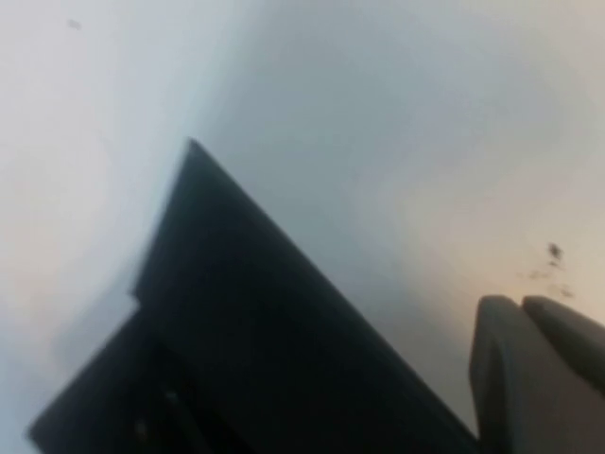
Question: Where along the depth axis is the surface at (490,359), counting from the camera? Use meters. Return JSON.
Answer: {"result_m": 0.107}

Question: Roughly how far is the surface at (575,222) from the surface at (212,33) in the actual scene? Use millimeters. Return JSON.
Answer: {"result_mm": 139}

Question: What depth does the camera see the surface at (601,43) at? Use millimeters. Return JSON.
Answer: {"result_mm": 167}

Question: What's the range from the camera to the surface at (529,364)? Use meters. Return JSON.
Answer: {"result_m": 0.089}

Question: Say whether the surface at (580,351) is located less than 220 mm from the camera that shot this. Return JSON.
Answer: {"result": true}

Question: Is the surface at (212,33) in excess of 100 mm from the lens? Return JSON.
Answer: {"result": true}

